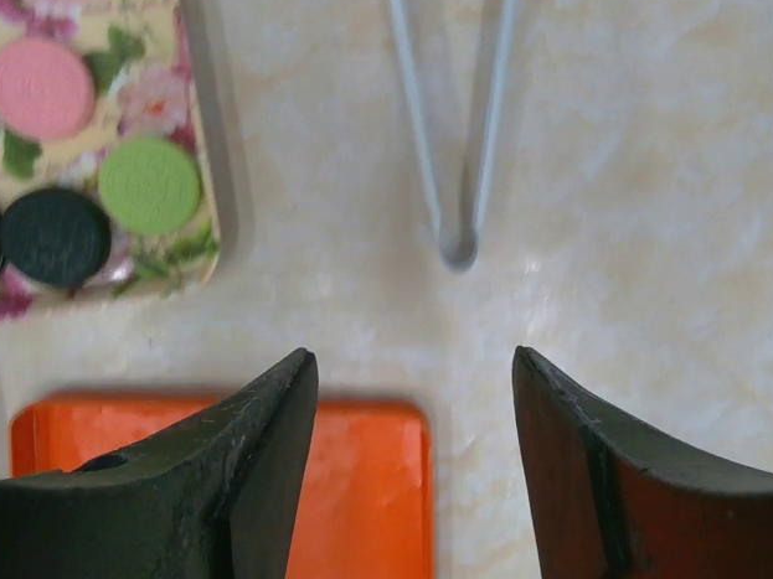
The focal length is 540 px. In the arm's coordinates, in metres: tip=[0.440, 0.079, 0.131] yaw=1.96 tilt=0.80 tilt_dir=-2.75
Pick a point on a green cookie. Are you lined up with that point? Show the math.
Green cookie: pixel (149, 172)
Spot straight below the gripper: (419, 311)
Offset right in the picture ≈ -0.123 m
Offset up in the picture ≈ 0.064 m
Picture right, in the arm's axes = (cos(yaw), sin(yaw)) = (cos(1.96), sin(1.96)) = (-0.379, 0.925)
Picture up, in the arm's axes = (-sin(yaw), cos(yaw)) = (-0.925, -0.379)
Move = offset right × picture right + offset up × picture up = -0.123 × (-0.379, 0.925) + 0.064 × (-0.925, -0.379) = (-0.013, -0.138) m
Goal = tip + move = (0.440, 0.079) + (-0.013, -0.138) = (0.427, -0.059) m
Distance to move = √((-0.013)² + (-0.138)²) = 0.139 m
Lined up (within 0.02 m)? 0.139 ≥ 0.02, so no
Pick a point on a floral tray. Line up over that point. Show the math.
Floral tray: pixel (117, 21)
Spot straight below the gripper: (419, 311)
Offset right in the picture ≈ -0.138 m
Offset up in the picture ≈ 0.133 m
Picture right, in the arm's axes = (cos(yaw), sin(yaw)) = (cos(1.96), sin(1.96)) = (-0.379, 0.925)
Picture up, in the arm's axes = (-sin(yaw), cos(yaw)) = (-0.925, -0.379)
Move = offset right × picture right + offset up × picture up = -0.138 × (-0.379, 0.925) + 0.133 × (-0.925, -0.379) = (-0.071, -0.178) m
Goal = tip + move = (0.440, 0.079) + (-0.071, -0.178) = (0.369, -0.099) m
Distance to move = √((-0.071)² + (-0.178)²) = 0.192 m
Lined up before moving (within 0.02 m)? 0.192 ≥ 0.02, so no
